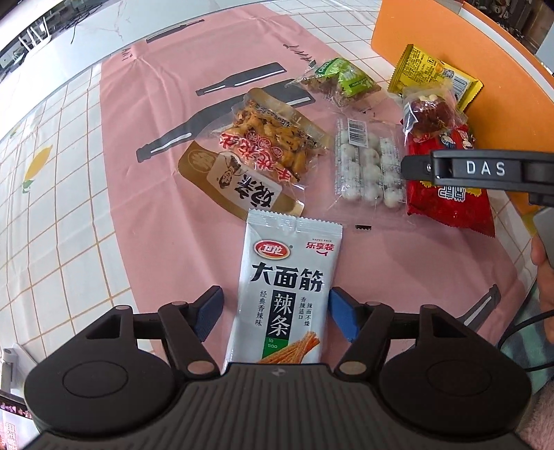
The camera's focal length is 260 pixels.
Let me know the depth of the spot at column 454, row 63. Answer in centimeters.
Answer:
Approximately 17.8 centimeters
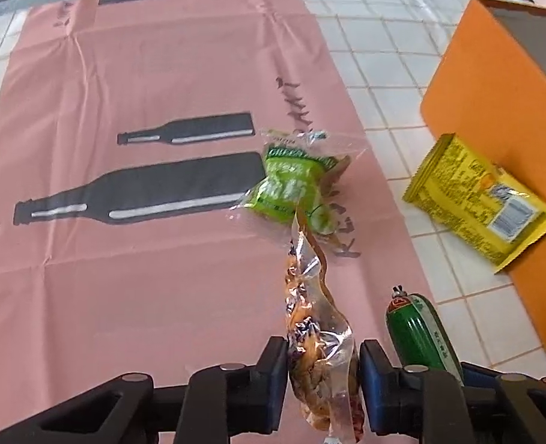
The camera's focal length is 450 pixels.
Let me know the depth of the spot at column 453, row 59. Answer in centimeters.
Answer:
Approximately 29.1 centimeters
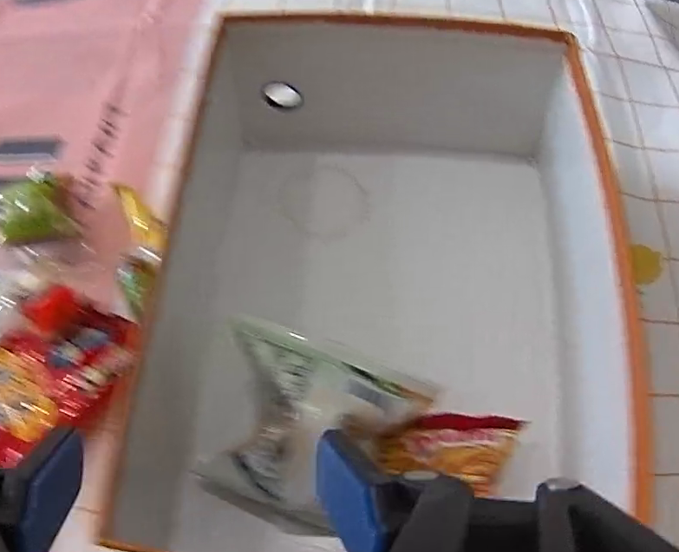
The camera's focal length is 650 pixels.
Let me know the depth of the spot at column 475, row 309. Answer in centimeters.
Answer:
Approximately 38.0 centimeters
